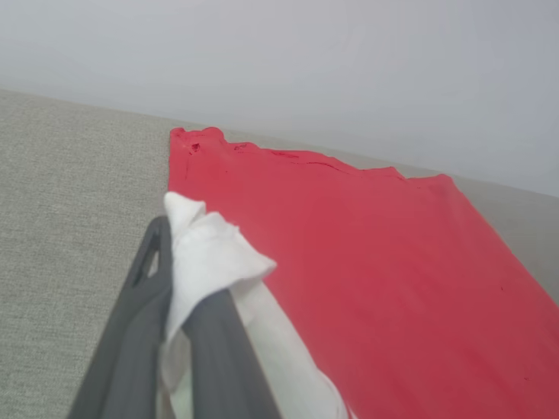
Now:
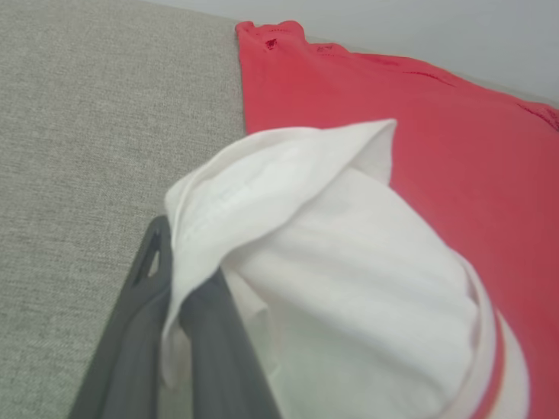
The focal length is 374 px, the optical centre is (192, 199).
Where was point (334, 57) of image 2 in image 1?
[248, 154]
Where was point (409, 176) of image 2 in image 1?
[292, 252]
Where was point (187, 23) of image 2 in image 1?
[131, 131]
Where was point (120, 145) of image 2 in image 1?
[68, 240]
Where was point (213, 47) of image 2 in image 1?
[150, 151]
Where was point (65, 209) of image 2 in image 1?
[23, 293]
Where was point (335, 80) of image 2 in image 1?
[245, 175]
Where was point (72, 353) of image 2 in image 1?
[24, 399]
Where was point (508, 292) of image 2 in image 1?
[357, 340]
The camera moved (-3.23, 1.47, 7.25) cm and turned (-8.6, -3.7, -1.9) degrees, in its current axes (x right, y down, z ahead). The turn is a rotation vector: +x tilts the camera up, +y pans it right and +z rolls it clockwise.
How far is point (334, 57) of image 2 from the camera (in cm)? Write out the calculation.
Same point in image 1: (248, 154)
Lens distortion: small
Corrected for the turn = (248, 154) rotated by (8.6, 3.7, 1.9) degrees = (278, 97)
Shift in x = 278 − 334 = -56 px
Pixels from centre = 278 − 192 = 86 px
Depth = (focal length × move right − pixels from centre × move ahead) / shift = (374 × (-3.23) − 86 × 7.25) / (-56) = (-1208.02 − 623.5) / (-56) = -1831.52 / (-56) = 32.7 cm
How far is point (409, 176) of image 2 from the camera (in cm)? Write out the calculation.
Same point in image 1: (292, 252)
Lens distortion: small
Corrected for the turn = (292, 252) rotated by (8.6, 3.7, 1.9) degrees = (316, 200)
Shift in x = 316 − 409 = -93 px
Pixels from centre = 316 − 192 = 124 px
Depth = (focal length × move right − pixels from centre × move ahead) / shift = (374 × (-3.23) − 124 × 7.25) / (-93) = (-1208.02 − 899) / (-93) = -2107.02 / (-93) = 22.7 cm
